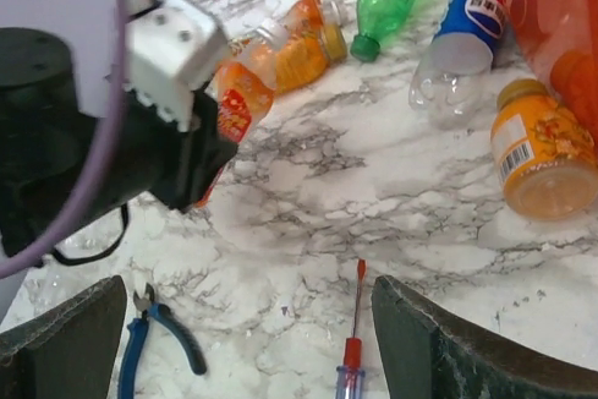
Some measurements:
Q: If the wrist camera were aimed at the orange bottle near column 243, row 80, which way should it pan to aim at the stray bottle near column 550, row 176, right or left?
A: right
Q: If this photo were flipped top-to-bottom, would the stray bottle near column 550, row 176 appear to the left or right of the orange bottle near column 243, row 80?
A: right
